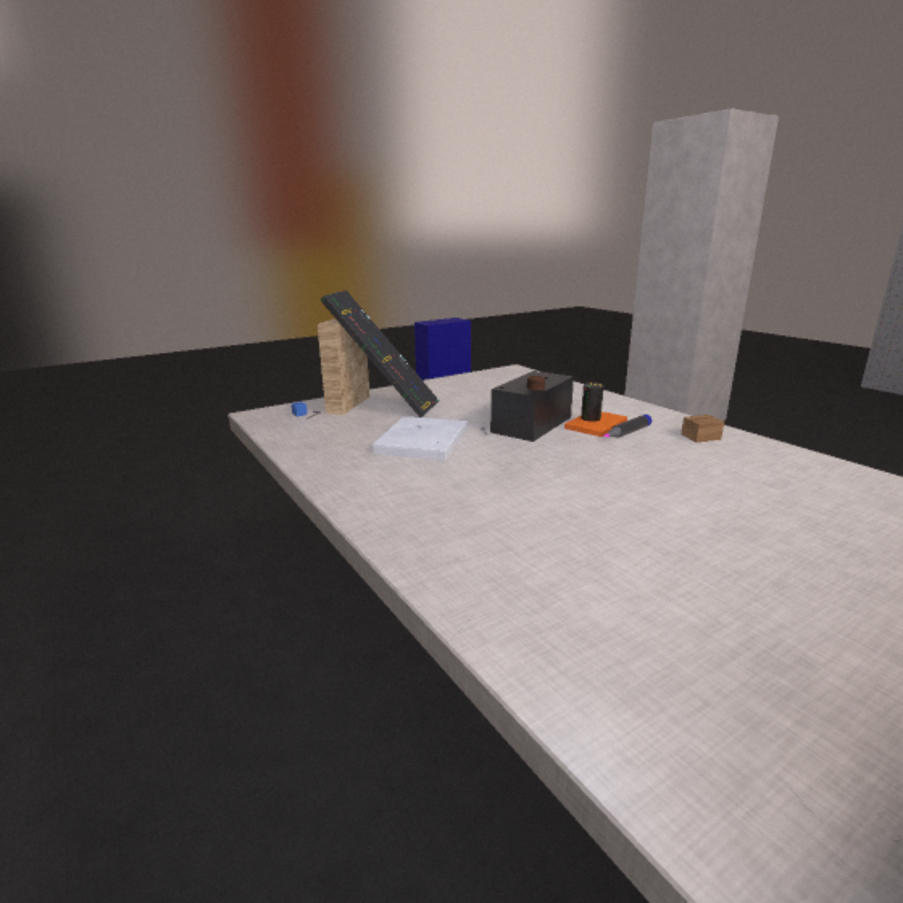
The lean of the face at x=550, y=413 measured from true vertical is 0°.
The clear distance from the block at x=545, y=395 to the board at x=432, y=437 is 4 cm.
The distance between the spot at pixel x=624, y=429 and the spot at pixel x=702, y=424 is 10 cm.
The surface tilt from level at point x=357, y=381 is 90°.
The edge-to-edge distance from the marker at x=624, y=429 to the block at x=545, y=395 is 8 cm.
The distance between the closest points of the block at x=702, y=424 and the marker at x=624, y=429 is 5 cm.
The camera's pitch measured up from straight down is 68°.
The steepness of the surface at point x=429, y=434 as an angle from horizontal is 0°.
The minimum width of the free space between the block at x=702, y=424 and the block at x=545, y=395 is 17 cm.
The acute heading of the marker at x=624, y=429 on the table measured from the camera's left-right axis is 41°.
